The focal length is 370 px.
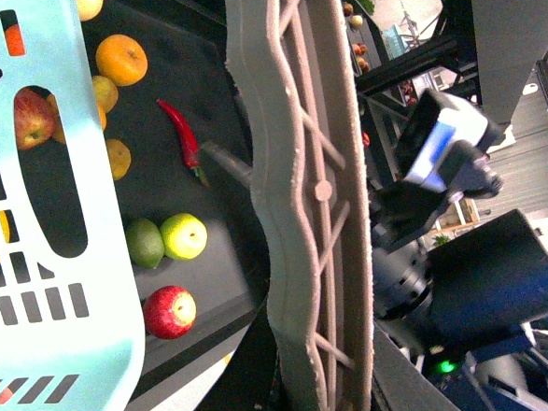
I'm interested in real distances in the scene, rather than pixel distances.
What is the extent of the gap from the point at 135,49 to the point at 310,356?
0.679 m

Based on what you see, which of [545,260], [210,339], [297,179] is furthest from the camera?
[210,339]

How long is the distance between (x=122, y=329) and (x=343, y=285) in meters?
0.196

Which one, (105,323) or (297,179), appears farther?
(105,323)

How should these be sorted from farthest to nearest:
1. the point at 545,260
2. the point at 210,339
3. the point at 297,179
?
the point at 210,339, the point at 545,260, the point at 297,179

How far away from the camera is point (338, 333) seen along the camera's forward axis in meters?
0.067

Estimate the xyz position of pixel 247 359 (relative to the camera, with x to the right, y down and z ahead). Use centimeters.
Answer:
(-0.5, 2.8, 6.7)

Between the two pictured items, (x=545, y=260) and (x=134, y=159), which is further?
(x=134, y=159)

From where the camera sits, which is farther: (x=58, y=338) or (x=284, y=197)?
(x=58, y=338)

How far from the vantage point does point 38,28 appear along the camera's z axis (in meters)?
0.193

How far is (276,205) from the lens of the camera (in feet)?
0.205

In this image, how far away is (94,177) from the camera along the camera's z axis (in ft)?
0.665

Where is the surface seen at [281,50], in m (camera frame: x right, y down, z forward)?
(0.001, -0.025, 0.060)

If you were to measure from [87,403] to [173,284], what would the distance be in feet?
1.348

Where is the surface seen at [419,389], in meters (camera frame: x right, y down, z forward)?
(0.025, 0.031, 0.062)

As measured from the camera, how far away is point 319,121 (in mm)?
65

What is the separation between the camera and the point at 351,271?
0.067 meters

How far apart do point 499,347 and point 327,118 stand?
0.180 m

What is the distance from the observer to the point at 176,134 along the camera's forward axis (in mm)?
729

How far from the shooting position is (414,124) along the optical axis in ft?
0.573

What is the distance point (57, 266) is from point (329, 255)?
8.36 inches

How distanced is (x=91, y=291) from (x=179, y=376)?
347 mm

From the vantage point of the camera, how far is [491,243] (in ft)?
0.610
